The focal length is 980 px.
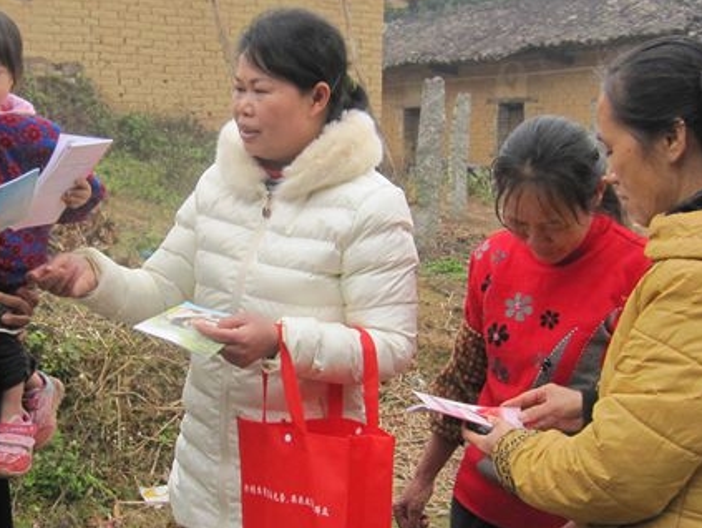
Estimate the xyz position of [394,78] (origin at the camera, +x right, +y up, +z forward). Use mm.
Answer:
(1024, 4478, 24023)

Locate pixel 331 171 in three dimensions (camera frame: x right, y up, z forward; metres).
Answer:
(-0.04, 0.20, 2.13)

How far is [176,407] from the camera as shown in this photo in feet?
17.4

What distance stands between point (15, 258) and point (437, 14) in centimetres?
2540

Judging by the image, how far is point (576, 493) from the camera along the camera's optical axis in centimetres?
160

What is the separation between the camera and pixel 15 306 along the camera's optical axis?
2.17 m

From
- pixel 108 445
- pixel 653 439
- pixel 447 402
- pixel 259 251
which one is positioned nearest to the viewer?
pixel 653 439

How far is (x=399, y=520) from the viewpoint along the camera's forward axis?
2.48 m

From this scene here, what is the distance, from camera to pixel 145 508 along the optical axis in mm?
4662

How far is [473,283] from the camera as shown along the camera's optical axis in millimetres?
2270

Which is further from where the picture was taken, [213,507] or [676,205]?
[213,507]

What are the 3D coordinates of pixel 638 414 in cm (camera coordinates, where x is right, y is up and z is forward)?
(44, -23, 154)

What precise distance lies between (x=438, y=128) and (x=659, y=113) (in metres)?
9.44

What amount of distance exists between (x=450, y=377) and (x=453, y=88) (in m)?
20.6

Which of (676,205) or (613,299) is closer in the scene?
(676,205)

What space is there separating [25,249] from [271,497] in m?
0.83

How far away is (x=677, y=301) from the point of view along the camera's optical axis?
5.01ft

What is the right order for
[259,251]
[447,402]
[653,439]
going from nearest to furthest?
[653,439], [447,402], [259,251]

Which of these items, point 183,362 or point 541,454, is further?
point 183,362

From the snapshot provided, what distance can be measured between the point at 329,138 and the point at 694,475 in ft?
3.34

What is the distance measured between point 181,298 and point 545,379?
940mm

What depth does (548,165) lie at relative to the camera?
200 cm

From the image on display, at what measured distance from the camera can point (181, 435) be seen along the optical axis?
238 cm
